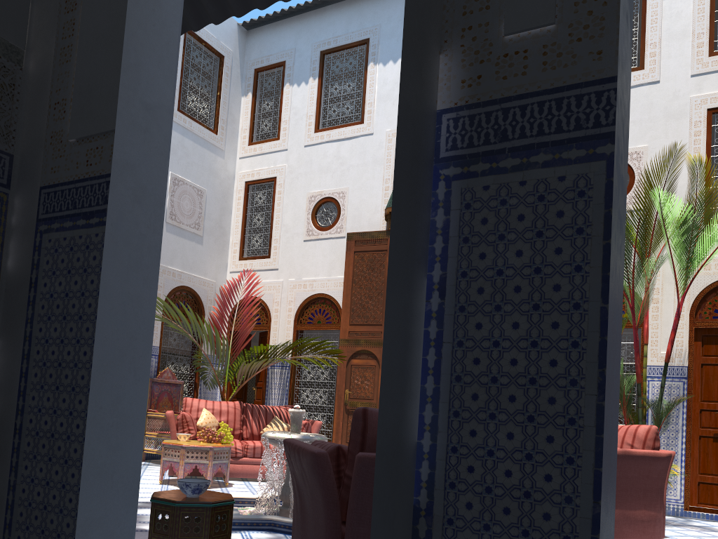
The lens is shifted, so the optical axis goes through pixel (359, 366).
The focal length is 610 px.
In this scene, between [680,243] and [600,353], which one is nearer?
[600,353]

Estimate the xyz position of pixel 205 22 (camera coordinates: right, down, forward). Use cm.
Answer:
(-61, -135, 242)

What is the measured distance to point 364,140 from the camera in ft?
21.8

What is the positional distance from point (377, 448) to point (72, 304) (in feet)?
3.23

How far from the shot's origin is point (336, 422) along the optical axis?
635 cm

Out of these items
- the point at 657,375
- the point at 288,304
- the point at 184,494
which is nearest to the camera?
the point at 184,494

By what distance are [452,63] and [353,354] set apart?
209 inches

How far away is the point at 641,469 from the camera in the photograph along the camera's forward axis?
3.59 meters

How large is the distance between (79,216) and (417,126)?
37.4 inches

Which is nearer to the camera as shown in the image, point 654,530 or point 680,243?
point 654,530

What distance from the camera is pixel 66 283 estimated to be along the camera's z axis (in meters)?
1.53

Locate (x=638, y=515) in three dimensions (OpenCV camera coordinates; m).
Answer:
(1.64, 0.87, 3.60)

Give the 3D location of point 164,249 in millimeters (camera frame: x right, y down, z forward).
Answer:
(-2078, -1250, 6558)

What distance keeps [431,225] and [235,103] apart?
286 inches

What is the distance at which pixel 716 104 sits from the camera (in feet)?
16.5

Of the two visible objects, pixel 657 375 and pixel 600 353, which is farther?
pixel 657 375

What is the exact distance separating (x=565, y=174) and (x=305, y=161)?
6.46 meters

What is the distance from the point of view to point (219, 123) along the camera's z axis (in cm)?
725

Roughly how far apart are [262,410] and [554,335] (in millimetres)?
5032

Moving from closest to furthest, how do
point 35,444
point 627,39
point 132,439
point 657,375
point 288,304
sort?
point 627,39
point 132,439
point 35,444
point 657,375
point 288,304

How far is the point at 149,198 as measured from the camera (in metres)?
1.34

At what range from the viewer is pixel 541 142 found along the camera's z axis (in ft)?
3.20

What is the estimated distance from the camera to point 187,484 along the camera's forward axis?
211 centimetres
